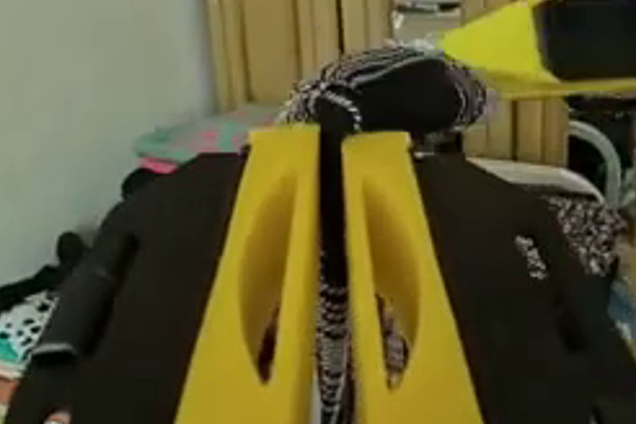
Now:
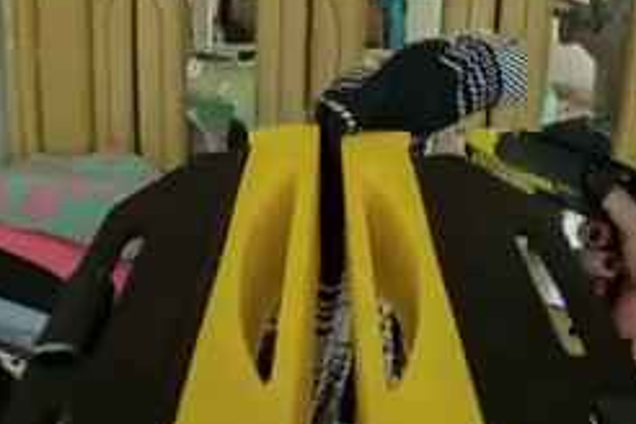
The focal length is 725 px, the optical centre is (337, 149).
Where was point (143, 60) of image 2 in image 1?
[348, 9]
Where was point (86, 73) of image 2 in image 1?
[290, 25]
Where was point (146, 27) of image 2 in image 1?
out of view
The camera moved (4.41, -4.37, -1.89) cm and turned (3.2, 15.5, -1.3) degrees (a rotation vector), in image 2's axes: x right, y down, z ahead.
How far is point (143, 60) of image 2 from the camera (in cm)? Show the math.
In image 1: (348, 9)
Lens distortion: small
Corrected for the turn = (348, 9) rotated by (-3.2, -15.5, 1.3) degrees = (151, 45)
Disparity in y = 45 - 60 = -15 px
Pixels from centre = 45 - 149 = -104 px
Depth = (focal length * move down - pixels from centre * move ahead) / disparity = (725 * (-4.37) - (-104) * (-1.89)) / (-15) = (-3168.25 - 196.56) / (-15) = -3364.81 / (-15) = 224.3 cm
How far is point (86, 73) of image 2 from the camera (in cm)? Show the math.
In image 1: (290, 25)
Lens distortion: too large to triangulate
Depth by eye ≈ 229.0 cm
